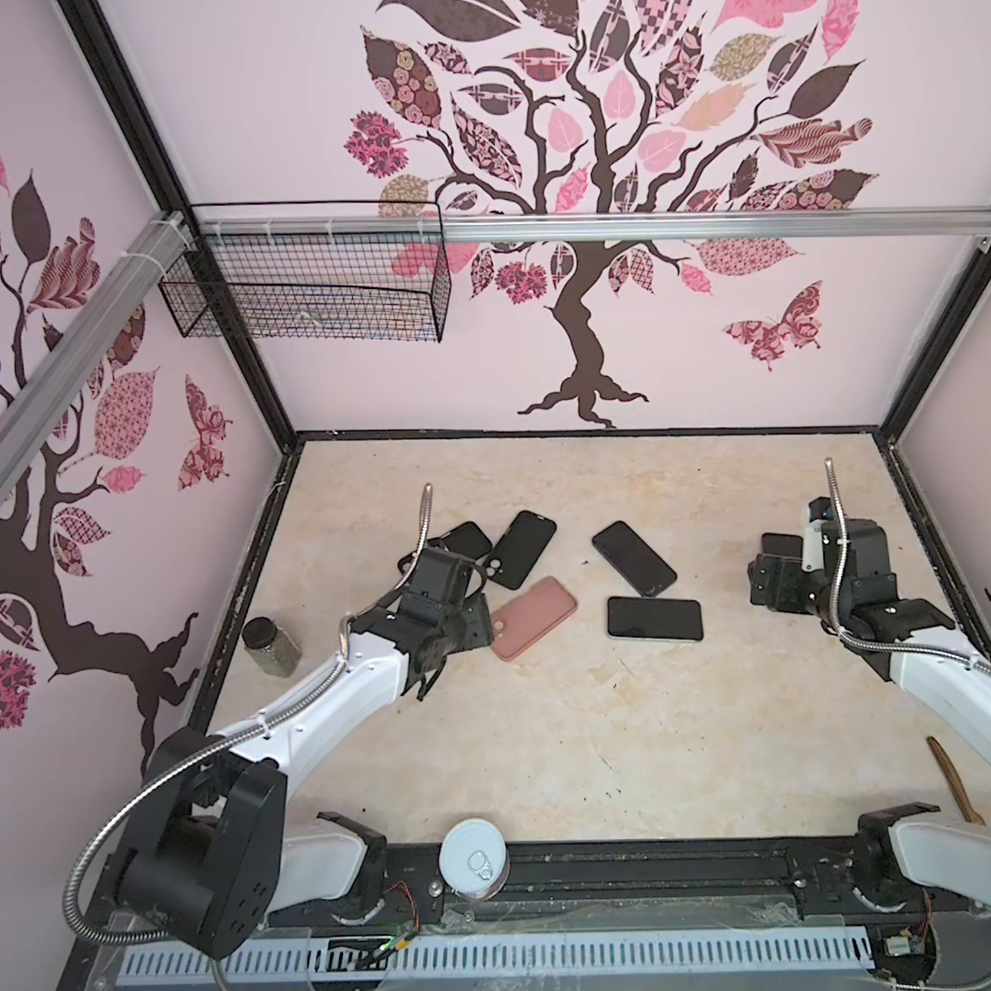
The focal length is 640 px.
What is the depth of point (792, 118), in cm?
85.2
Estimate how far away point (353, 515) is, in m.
1.113
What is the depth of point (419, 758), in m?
0.861
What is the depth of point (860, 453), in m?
1.220
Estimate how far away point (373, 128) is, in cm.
85.3
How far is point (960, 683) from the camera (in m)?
0.532
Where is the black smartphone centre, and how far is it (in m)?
(618, 543), 1.082 m
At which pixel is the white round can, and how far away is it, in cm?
(473, 858), 72.2 cm
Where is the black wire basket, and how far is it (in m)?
(381, 287), 0.821 m
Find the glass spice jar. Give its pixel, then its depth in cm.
(263, 640), 85.8 cm
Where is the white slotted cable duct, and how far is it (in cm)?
(847, 949), 71.8 cm
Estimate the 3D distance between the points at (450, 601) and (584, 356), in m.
0.608
